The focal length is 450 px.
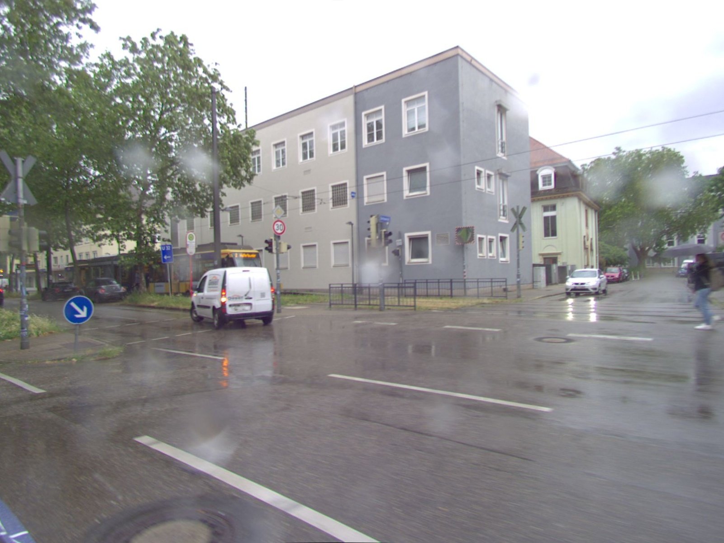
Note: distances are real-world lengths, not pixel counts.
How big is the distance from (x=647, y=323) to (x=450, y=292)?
14.3m

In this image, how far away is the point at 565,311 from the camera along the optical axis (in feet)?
47.4

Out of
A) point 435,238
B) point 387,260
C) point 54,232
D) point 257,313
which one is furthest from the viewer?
point 54,232

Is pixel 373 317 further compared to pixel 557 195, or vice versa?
pixel 557 195

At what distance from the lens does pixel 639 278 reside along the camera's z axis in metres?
63.3

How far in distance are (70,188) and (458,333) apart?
93.5 ft

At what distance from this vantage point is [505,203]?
96.9 ft

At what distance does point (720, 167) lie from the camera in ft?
109

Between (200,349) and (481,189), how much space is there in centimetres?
1836

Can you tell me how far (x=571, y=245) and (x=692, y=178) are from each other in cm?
4362

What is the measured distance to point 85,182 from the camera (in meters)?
28.7

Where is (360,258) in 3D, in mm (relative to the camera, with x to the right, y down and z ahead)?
(-111, -837, 29012)

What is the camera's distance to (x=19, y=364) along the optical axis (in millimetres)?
8846

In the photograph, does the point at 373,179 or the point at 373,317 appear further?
the point at 373,179

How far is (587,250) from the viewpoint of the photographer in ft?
176

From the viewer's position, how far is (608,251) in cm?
6753

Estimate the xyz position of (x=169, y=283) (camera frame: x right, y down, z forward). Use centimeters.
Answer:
(-1262, 74, 2892)

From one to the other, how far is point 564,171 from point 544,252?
28.4 feet

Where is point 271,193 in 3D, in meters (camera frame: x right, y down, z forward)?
(-7.03, -5.84, 34.53)

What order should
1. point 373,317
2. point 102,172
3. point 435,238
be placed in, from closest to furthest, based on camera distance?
point 373,317 < point 435,238 < point 102,172

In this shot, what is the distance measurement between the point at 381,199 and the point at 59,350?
814 inches

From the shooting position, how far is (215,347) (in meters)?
12.8
